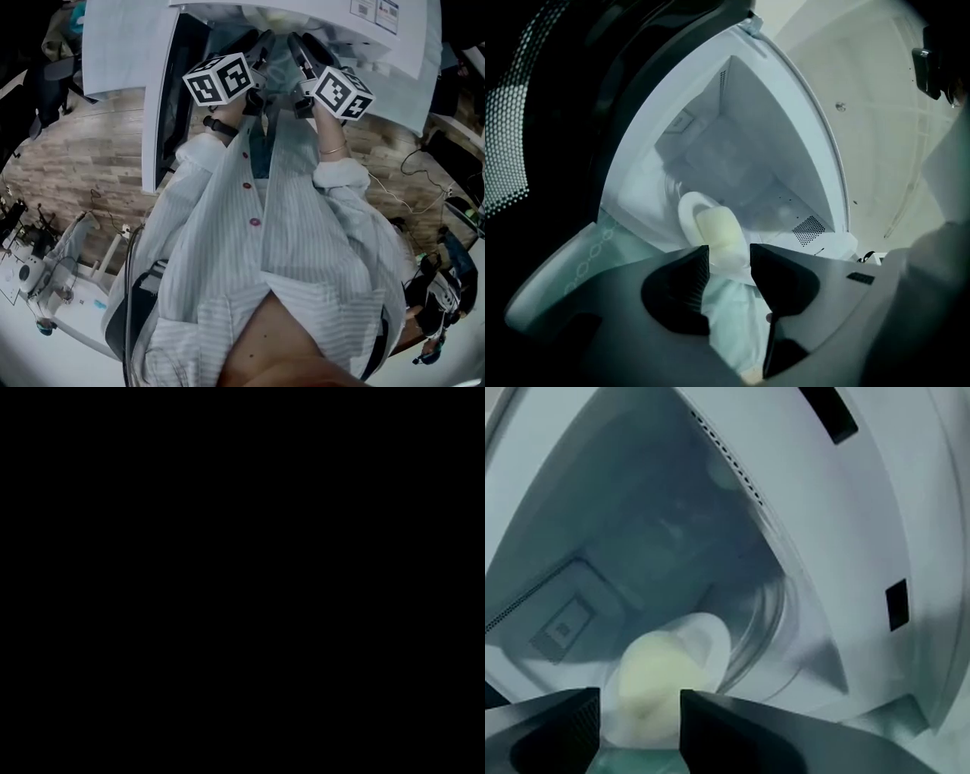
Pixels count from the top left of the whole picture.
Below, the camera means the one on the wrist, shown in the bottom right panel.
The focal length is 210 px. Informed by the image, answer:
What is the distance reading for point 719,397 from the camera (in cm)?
5.3

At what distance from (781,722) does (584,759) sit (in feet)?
0.274

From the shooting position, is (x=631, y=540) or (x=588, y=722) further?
(x=631, y=540)

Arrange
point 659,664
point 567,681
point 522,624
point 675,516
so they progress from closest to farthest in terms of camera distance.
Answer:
point 659,664 → point 522,624 → point 567,681 → point 675,516

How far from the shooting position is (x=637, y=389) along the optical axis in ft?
0.188

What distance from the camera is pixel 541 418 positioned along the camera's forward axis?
4.3 cm

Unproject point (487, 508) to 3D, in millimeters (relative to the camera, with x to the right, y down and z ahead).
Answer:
(-104, -36, 53)

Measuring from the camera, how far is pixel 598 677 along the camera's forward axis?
9.68 inches

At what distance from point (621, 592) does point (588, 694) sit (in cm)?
33.6

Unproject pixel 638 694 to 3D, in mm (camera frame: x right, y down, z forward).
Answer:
(-65, 92, 146)

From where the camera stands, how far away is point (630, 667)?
14.2cm

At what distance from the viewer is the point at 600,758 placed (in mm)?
187

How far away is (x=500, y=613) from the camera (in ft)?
0.495

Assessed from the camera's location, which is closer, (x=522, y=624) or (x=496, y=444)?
(x=496, y=444)

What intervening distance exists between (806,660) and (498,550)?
20.0 cm

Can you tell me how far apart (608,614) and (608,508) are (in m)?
0.193

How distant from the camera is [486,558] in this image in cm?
6.5
